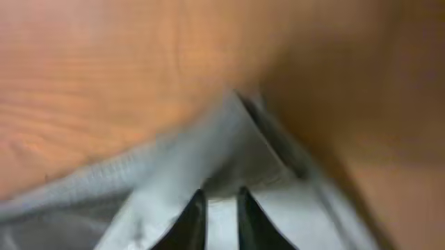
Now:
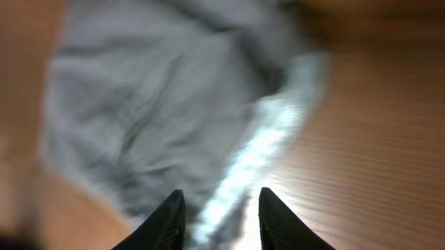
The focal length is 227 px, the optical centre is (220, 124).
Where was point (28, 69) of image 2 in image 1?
out of view
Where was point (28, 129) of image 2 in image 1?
out of view
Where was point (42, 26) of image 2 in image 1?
out of view
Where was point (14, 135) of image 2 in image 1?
out of view
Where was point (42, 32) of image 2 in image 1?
out of view
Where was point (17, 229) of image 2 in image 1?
out of view
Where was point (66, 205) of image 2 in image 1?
out of view
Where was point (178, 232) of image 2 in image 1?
on the gripper
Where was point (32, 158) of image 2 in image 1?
out of view
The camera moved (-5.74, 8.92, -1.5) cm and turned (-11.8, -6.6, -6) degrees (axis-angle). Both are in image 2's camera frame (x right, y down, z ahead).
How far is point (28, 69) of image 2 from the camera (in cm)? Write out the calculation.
Same point in image 1: out of view, so can't triangulate
Depth by eye ≈ 34.4 cm
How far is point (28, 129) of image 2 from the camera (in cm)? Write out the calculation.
Same point in image 1: out of view, so can't triangulate
Depth by eye ≈ 36.9 cm
